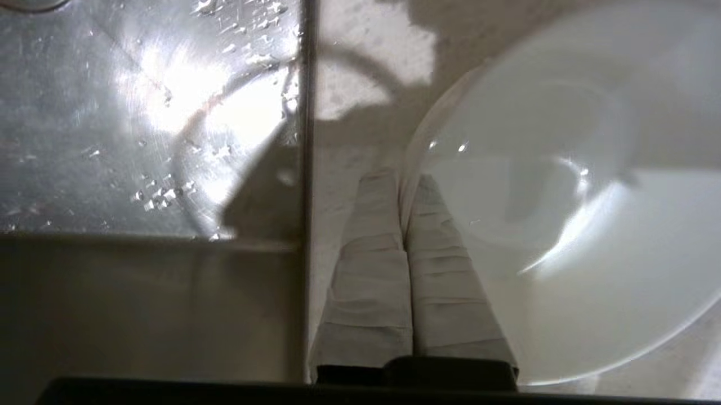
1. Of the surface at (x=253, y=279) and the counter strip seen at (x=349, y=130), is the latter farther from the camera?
no
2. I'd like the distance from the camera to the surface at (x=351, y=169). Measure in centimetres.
15.9 centimetres
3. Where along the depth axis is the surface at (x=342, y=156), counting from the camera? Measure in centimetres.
15.8 centimetres
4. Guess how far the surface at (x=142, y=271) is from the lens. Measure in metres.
0.355 metres
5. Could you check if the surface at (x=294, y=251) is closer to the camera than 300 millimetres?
no
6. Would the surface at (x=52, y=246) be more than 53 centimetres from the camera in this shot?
no
